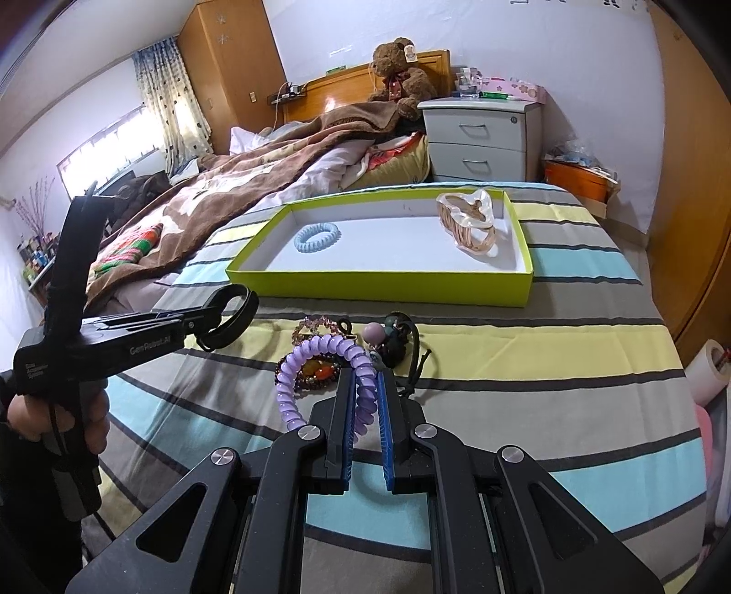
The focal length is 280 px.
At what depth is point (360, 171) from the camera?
2.771ft

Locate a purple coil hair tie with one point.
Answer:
(315, 361)

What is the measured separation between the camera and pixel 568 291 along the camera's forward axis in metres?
0.19

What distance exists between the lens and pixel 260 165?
111.5cm

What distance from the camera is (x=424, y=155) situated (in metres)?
0.96

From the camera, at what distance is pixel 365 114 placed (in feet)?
3.18

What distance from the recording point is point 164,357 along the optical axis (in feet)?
0.78

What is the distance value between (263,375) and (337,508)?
0.11 meters

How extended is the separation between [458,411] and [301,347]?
96 mm

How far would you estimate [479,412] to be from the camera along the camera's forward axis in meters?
0.14

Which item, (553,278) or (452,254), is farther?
(452,254)

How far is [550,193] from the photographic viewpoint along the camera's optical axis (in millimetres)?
308

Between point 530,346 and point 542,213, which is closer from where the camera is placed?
point 530,346

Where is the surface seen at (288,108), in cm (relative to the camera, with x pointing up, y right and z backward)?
(156.5, -59.1, -175.3)

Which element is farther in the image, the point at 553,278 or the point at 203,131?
the point at 203,131

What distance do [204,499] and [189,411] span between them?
176 millimetres

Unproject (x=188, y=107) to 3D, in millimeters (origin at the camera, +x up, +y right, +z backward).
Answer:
(1835, -1612, -1714)

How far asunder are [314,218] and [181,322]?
0.24 m
